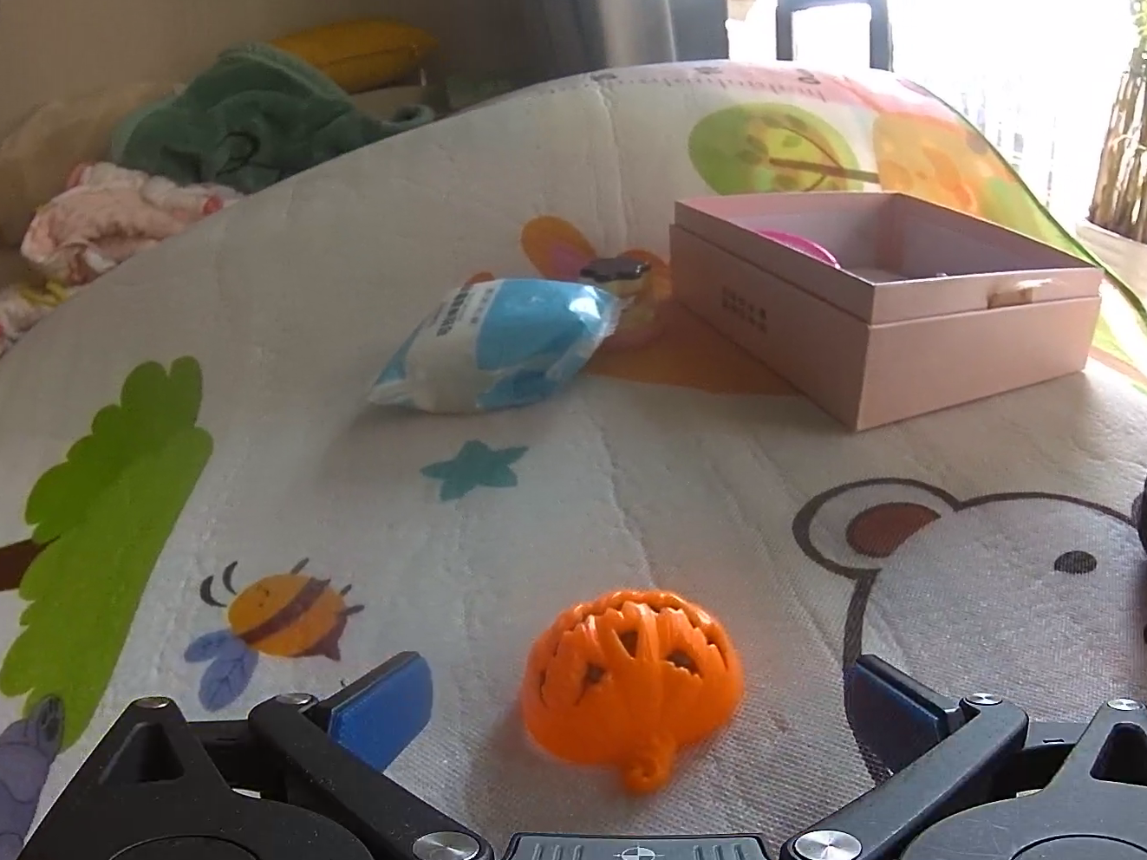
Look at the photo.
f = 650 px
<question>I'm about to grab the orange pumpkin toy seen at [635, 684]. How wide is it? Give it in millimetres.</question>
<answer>Roughly 54 mm.</answer>
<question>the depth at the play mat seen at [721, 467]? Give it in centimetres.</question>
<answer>Roughly 26.1 cm.</answer>
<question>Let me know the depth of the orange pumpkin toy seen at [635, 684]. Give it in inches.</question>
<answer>Roughly 5.8 in.</answer>
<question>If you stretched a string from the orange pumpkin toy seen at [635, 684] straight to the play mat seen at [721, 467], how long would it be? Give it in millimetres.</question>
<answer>Roughly 132 mm.</answer>
